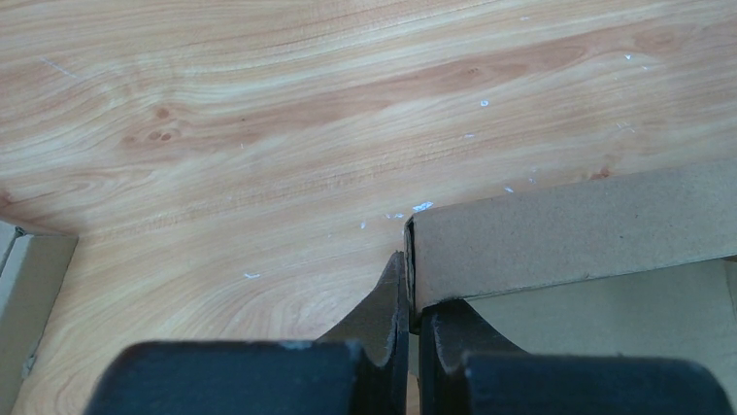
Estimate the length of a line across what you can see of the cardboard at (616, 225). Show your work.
Real span ≈ 2.2 cm
Edges: (608, 178), (625, 273)
Span in the image = sqrt((625 - 608)^2 + (273 - 178)^2) = 97 px
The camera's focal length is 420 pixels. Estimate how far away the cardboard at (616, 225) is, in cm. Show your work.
Distance from the camera = focal length * real span / span in the image = 420 * 2.2 / 97 = 9.5 cm
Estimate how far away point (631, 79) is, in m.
0.187
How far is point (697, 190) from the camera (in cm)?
9.1
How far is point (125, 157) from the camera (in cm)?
18.7
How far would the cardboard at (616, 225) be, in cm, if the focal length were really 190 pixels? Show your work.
Distance from the camera = focal length * real span / span in the image = 190 * 2.2 / 97 = 4.3 cm
